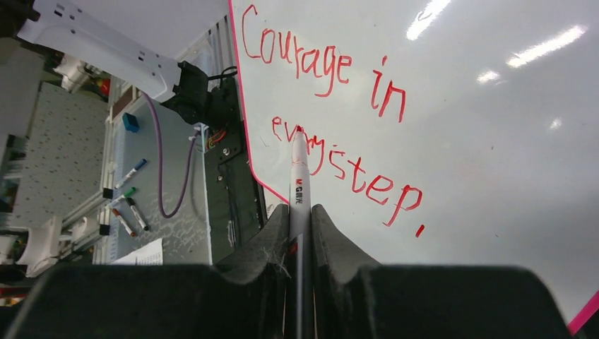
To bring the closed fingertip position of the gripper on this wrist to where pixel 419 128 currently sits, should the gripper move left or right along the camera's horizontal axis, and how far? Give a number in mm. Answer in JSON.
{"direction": "right", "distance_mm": 97}

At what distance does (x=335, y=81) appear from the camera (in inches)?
11.70

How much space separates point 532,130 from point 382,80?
115mm

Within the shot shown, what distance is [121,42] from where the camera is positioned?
0.454 m

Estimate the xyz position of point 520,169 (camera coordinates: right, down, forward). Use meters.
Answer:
(0.147, -0.003, 0.204)

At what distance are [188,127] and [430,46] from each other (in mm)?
628

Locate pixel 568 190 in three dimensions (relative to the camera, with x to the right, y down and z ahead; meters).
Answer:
(0.166, 0.011, 0.188)

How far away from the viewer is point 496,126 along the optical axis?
0.205 metres

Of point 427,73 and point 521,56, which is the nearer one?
point 521,56

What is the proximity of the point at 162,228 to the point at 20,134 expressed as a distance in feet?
6.616

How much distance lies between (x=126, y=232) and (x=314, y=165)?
2.020ft

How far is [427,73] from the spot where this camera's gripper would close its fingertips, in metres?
0.152

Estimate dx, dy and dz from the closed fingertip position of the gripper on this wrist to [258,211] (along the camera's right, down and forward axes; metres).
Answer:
(-0.075, 0.049, 0.387)

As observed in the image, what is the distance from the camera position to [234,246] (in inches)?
21.29

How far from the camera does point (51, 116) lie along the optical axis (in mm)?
2131

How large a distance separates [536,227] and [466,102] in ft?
0.329

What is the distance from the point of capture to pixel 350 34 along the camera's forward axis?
26.3cm

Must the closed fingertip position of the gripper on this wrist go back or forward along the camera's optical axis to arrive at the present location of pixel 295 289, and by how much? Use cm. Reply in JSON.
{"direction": "back", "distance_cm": 4.5}

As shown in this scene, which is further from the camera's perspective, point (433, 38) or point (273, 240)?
point (433, 38)

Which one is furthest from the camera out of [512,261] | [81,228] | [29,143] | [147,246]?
[29,143]

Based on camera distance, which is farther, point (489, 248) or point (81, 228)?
point (81, 228)

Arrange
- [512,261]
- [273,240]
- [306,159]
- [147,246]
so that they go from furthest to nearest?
[147,246] → [512,261] → [306,159] → [273,240]

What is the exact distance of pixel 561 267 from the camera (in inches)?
8.21

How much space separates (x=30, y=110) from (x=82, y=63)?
125.1 centimetres

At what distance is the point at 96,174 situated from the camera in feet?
7.050

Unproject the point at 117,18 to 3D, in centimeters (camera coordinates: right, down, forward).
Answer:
(-44.4, -37.3, 72.6)

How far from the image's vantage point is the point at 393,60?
242 millimetres
